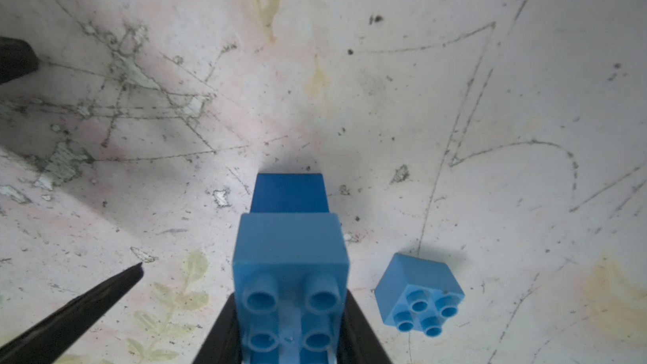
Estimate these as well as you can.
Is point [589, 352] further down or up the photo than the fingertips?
down

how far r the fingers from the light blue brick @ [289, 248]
3.5 centimeters

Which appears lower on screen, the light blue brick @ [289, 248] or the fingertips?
the fingertips

